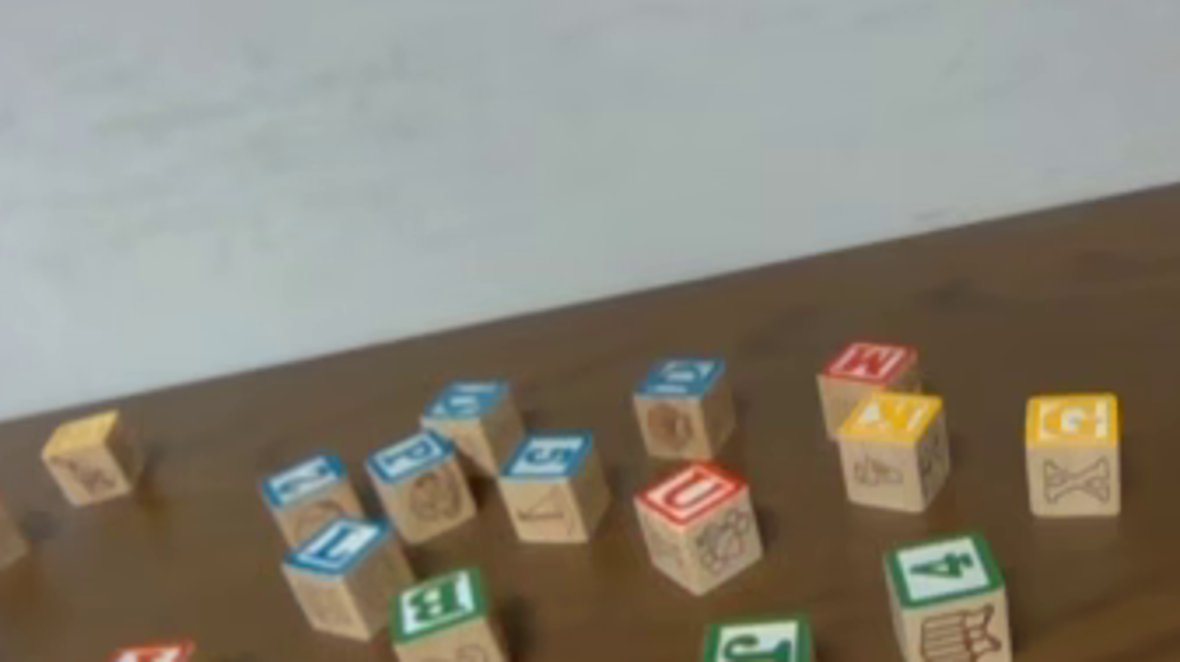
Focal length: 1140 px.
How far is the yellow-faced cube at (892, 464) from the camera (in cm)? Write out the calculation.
Real span ~ 4.2 cm
Opposite edges: (892, 394), (892, 509)
Span in the image = 509 - 394 = 115 px
Depth = focal length * real span / span in the image = 1140 * 4.2 / 115 = 41.6 cm
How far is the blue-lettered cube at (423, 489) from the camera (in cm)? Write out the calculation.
Real span ~ 3.8 cm
Opposite edges: (405, 443), (440, 530)
Span in the image = sqrt((440 - 405)**2 + (530 - 443)**2) = 94 px
Depth = focal length * real span / span in the image = 1140 * 3.8 / 94 = 46.1 cm
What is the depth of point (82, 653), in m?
0.435
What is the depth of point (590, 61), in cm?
56.7
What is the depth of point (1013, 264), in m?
0.568
